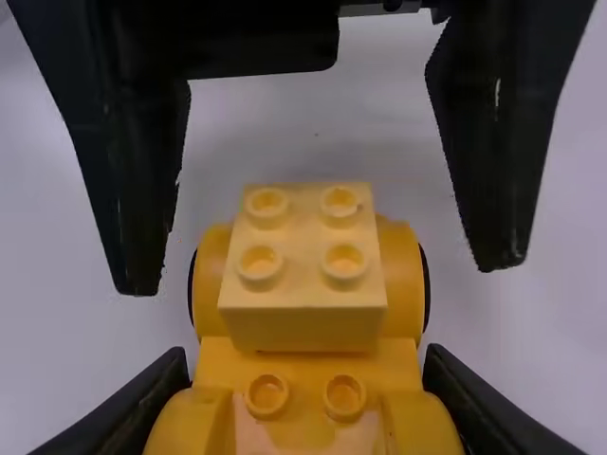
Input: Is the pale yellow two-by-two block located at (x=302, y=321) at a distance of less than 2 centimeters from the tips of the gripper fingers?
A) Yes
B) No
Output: B)
